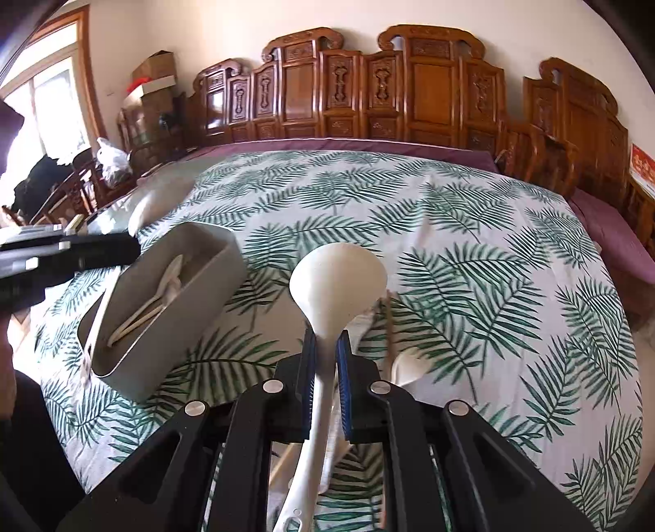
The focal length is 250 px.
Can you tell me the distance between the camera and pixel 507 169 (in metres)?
0.68

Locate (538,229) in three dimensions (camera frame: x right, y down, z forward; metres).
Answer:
(0.346, -0.076, 0.296)

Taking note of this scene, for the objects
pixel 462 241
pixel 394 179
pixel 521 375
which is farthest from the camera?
pixel 394 179

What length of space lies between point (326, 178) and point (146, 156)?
5.553ft

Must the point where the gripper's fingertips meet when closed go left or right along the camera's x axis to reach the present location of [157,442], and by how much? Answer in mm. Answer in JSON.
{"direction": "left", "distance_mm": 48}

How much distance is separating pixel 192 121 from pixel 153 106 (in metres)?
0.38

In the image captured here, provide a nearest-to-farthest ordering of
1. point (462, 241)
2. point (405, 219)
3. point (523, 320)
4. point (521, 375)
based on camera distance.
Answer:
point (521, 375)
point (523, 320)
point (462, 241)
point (405, 219)

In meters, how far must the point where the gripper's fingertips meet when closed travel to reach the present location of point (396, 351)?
0.09

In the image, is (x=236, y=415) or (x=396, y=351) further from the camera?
(x=396, y=351)

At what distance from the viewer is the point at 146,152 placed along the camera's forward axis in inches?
51.49

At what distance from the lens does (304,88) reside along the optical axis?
1088mm

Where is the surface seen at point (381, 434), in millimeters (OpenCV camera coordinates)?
(17, 49, 66)

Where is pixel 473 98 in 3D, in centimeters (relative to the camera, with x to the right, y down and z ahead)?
(66.0, -79.9, 77.1)

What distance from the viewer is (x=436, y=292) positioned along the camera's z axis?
0.23m

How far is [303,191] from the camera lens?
429 millimetres

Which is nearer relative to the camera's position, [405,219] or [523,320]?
[523,320]

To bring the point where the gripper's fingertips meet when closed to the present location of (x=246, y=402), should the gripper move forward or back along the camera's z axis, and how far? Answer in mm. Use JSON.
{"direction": "back", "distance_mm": 61}

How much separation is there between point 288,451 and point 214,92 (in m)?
1.99

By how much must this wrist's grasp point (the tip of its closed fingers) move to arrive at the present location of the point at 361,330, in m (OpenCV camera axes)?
(0.029, 0.011, 0.085)

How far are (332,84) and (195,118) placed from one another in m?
1.16

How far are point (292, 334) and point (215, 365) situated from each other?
0.250ft

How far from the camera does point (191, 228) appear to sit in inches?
11.44

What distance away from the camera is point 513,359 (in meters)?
0.17

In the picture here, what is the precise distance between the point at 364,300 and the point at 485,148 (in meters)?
1.18

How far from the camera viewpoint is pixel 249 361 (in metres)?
0.20

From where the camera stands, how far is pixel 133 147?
127.6 cm
